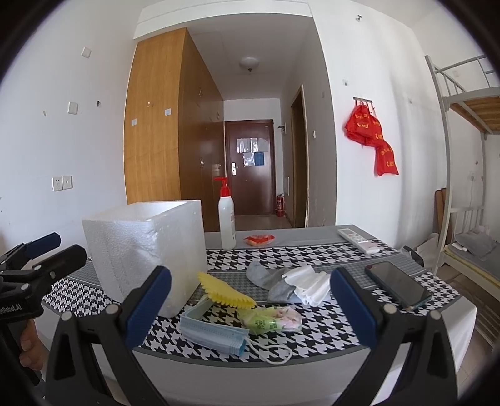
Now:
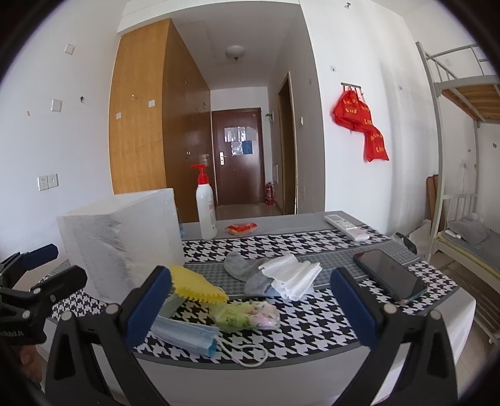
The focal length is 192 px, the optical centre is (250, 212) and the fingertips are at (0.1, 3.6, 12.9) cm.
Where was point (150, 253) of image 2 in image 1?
[180, 260]
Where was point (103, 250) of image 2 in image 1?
[136, 256]
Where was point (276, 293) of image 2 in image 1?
[297, 299]
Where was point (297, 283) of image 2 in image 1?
[316, 290]
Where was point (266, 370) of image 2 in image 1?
[289, 367]
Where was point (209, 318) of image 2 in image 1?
[236, 322]
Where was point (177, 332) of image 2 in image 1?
[208, 334]
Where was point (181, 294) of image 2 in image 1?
[214, 299]
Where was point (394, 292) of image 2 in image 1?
[402, 299]
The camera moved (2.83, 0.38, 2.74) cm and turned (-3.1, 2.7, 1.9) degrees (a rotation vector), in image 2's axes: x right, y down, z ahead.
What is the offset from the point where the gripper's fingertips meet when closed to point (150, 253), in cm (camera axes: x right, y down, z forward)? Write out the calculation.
Same point in image 1: (180, 260)
Lens distortion: too large to triangulate
Estimated depth ≈ 25.6 cm
Right of the camera ≈ -15.1 cm
Down from the camera ≈ 6.2 cm
From the fingertips = (right, down, depth) − fingertips = (-15.1, 6.2, 25.6) − (0.1, 3.6, 12.9) = (-15.2, 2.6, 12.7) cm
If I closed now, would that point be between the fingertips? no
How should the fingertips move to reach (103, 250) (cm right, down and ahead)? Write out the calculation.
Same point in image 1: (136, 256)
Lens distortion: too large to triangulate
Estimated depth ≈ 20.0 cm
Right of the camera ≈ -19.9 cm
Down from the camera ≈ 5.2 cm
From the fingertips = (right, down, depth) − fingertips = (-19.9, 5.2, 20.0) − (0.1, 3.6, 12.9) = (-20.0, 1.6, 7.1) cm
If I closed now, would that point be between the fingertips? no
